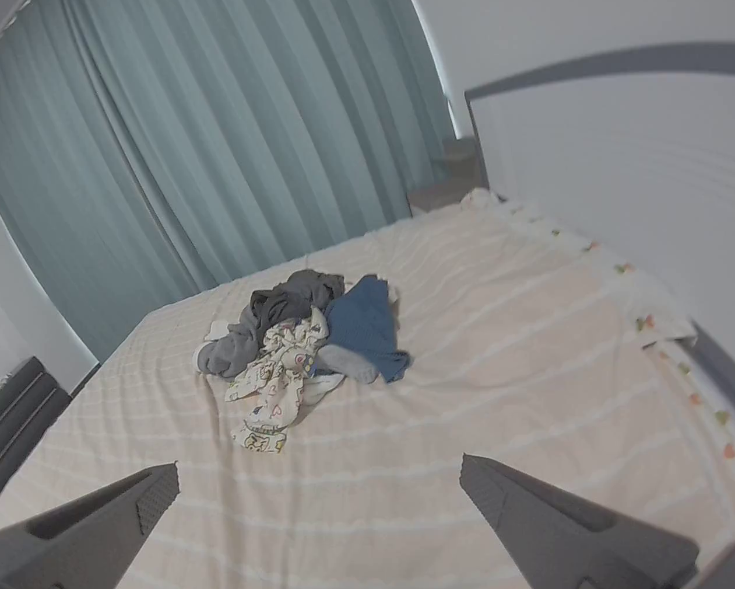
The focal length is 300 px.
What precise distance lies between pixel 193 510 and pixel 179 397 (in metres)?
0.393

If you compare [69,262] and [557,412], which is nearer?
[557,412]

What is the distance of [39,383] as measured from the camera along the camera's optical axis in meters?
1.474

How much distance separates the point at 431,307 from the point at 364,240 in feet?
2.377

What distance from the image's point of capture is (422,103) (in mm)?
1434

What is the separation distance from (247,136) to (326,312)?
1.211m

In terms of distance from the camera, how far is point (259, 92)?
1.284 metres

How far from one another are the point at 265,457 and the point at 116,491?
0.492m

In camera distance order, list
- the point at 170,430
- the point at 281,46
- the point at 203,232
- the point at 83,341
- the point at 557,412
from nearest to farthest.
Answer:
the point at 557,412 → the point at 170,430 → the point at 281,46 → the point at 203,232 → the point at 83,341

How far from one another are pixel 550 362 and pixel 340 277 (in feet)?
1.967

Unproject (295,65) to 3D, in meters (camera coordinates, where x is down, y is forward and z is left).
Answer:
(-1.125, 1.244, 0.304)

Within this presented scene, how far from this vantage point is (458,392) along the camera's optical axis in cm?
45.7

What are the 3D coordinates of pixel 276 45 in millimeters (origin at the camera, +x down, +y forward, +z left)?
(-1226, 1186, 387)

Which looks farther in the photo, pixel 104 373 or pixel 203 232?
pixel 203 232

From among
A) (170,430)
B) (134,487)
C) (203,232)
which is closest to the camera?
(134,487)

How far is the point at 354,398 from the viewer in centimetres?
53.6

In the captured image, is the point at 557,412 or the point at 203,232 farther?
the point at 203,232

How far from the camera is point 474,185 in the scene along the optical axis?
1.369 metres

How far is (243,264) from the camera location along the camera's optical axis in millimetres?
1717

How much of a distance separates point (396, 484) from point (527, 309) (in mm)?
338

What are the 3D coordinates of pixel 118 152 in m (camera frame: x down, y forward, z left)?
(-0.887, 1.313, 1.435)

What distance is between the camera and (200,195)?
59.08 inches

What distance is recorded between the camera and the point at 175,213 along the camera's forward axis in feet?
5.054
